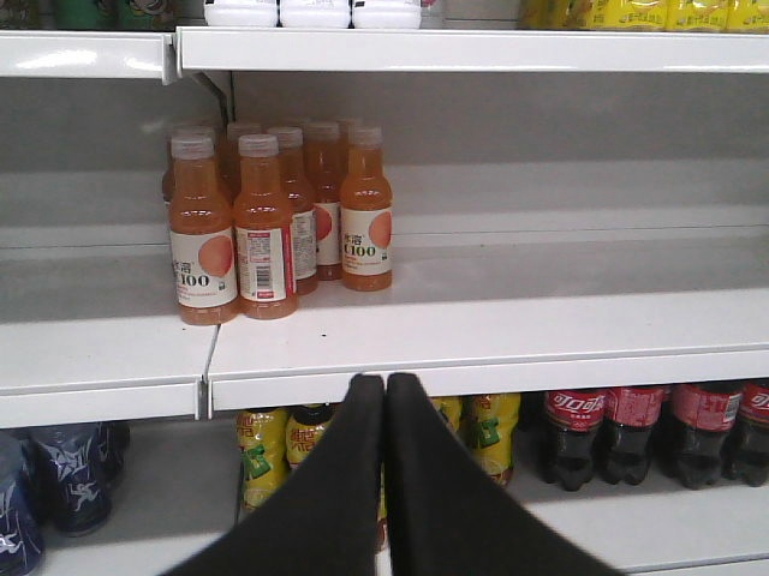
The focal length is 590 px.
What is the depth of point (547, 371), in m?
0.592
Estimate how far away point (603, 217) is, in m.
0.925
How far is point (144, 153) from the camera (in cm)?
80.2
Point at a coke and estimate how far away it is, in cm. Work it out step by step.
Position in the image: (574, 411)
Edges: (544, 438), (594, 440)
Size in the image = sqrt((594 - 544)^2 + (440 - 438)^2) = 50 px
True size: about 6.5 cm
Distance from the camera = focal length * true size / size in the image = 590 * 6.5 / 50 = 76.7 cm
